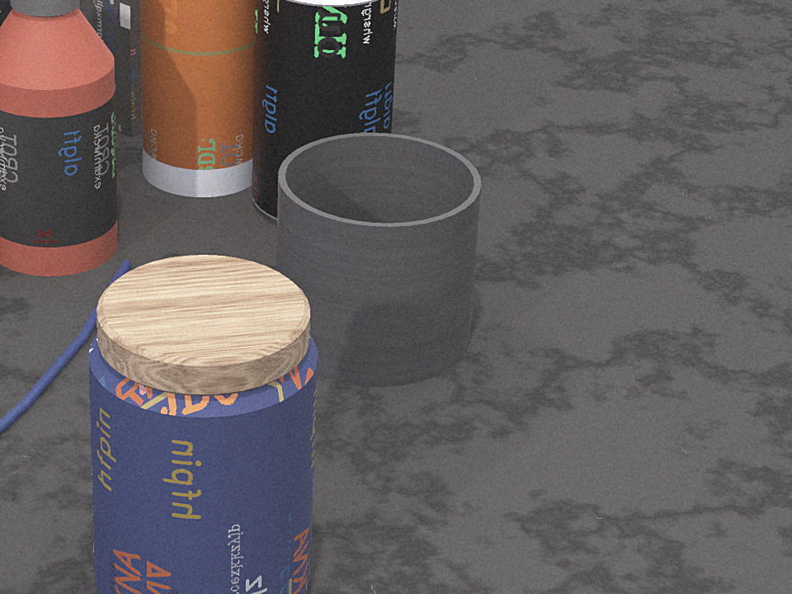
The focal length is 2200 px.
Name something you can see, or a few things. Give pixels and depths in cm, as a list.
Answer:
- jar [202,430]: 72.8 cm

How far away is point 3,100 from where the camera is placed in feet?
3.143

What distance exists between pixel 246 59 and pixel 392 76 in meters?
0.072

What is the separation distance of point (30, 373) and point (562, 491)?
23.1cm

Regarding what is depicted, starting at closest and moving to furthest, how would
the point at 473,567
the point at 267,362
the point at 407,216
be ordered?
the point at 267,362
the point at 473,567
the point at 407,216

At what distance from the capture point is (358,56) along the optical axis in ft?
3.281

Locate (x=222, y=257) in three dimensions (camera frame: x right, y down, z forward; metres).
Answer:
(-0.061, -0.014, 0.778)

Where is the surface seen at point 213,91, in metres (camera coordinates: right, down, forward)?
(-0.087, -0.097, 1.043)

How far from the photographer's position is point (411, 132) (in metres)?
1.143

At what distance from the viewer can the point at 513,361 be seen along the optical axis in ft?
3.129

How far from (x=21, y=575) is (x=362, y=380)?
7.29 inches

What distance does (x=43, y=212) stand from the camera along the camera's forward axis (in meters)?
0.981

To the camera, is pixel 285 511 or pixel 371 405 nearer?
pixel 285 511

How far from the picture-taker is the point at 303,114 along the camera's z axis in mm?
1012

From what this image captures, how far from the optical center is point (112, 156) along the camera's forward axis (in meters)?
0.993

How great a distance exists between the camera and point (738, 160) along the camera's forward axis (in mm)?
1133

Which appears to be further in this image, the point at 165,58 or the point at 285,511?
the point at 165,58

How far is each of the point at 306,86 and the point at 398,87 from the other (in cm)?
19.2
